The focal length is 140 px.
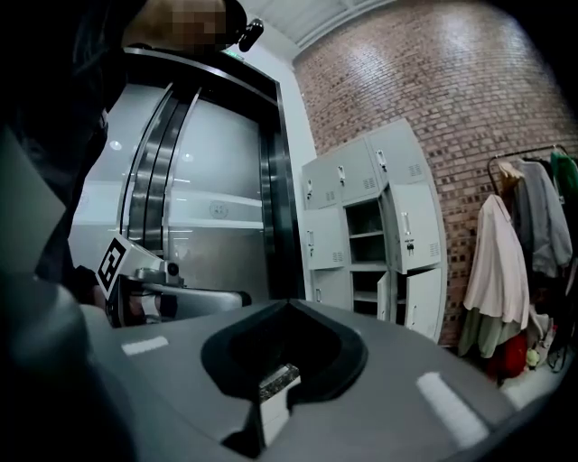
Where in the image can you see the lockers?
(370, 235)

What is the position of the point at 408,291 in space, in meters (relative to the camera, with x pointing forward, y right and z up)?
(0.470, 0.539, -0.283)

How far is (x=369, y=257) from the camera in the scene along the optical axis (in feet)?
3.474

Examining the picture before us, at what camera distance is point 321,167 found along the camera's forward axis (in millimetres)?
1045

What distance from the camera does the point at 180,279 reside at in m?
0.150

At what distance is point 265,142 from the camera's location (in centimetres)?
129.4

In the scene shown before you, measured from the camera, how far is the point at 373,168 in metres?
0.762

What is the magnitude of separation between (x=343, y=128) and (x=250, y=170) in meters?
1.213

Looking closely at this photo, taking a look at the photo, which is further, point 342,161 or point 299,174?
point 299,174

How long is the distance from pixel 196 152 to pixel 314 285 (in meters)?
1.367

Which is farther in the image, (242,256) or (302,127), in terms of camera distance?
(302,127)

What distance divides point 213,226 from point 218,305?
2.819 ft

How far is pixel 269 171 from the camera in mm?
1243

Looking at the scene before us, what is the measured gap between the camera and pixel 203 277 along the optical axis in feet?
2.412

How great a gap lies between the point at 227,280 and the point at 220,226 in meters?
0.362

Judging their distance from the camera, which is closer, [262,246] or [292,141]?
[262,246]

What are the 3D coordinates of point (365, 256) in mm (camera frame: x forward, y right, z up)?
(1085, 654, -236)

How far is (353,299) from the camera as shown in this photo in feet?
2.703
